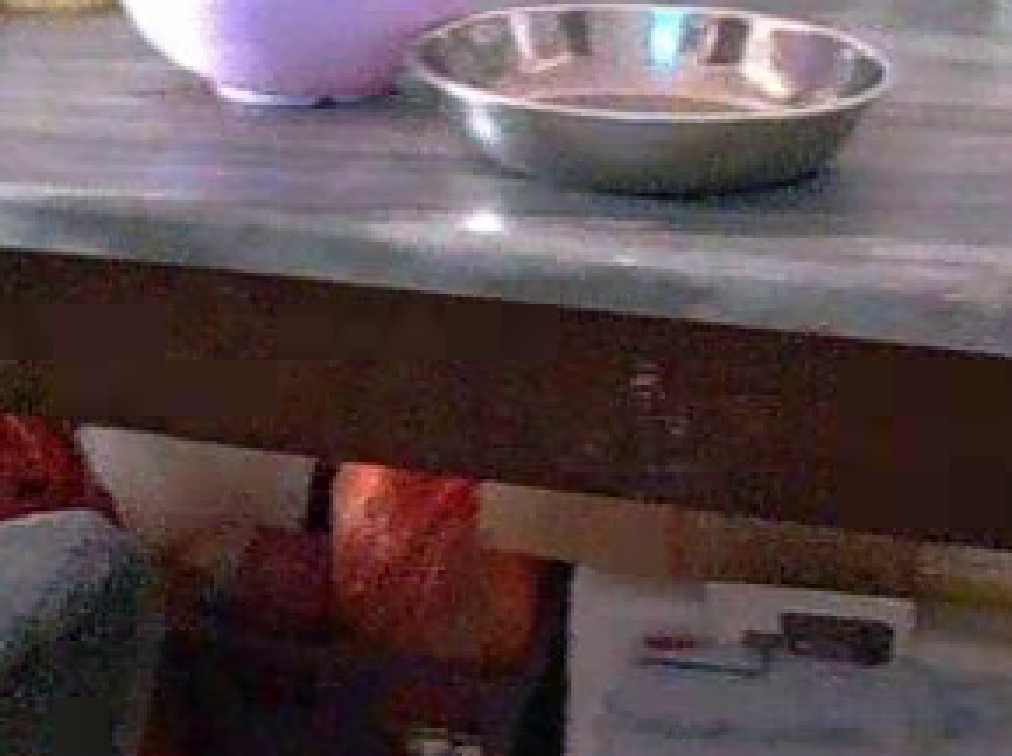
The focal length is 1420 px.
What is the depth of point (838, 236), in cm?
40.0
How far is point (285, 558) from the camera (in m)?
1.134
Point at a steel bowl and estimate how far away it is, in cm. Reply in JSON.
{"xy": [716, 89], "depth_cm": 49.0}
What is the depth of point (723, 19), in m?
0.498
